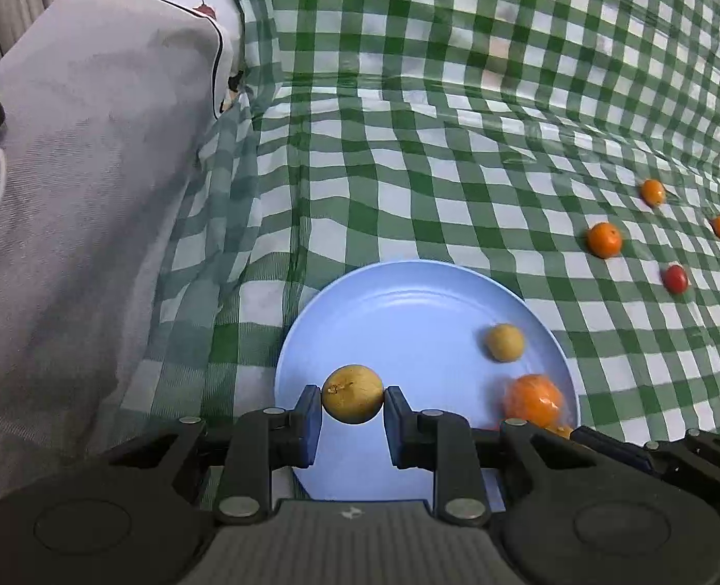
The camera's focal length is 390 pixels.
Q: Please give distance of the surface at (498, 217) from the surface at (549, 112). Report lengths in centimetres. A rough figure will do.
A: About 30 centimetres
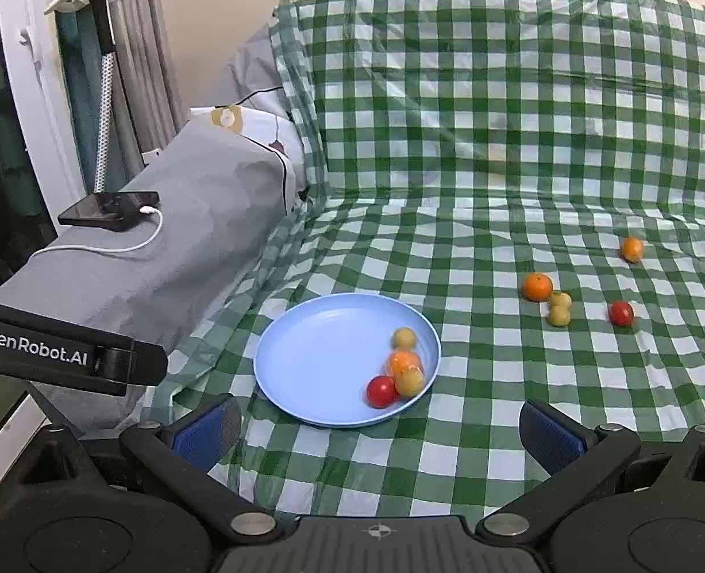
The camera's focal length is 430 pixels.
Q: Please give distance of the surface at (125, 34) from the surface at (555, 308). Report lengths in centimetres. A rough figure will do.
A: About 98 centimetres
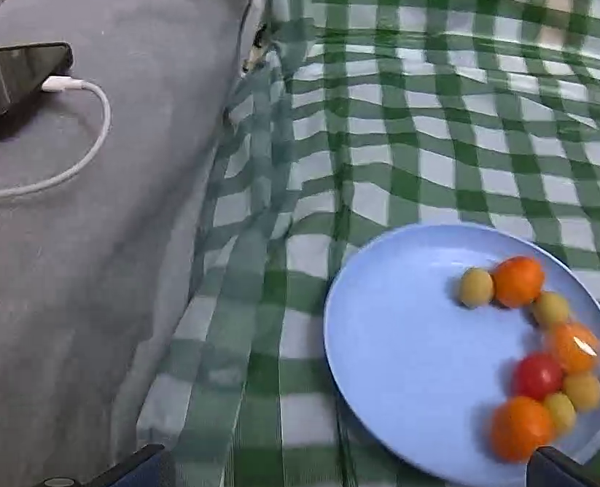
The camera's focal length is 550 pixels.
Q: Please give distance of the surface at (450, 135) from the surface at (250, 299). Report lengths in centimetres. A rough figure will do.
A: About 27 centimetres
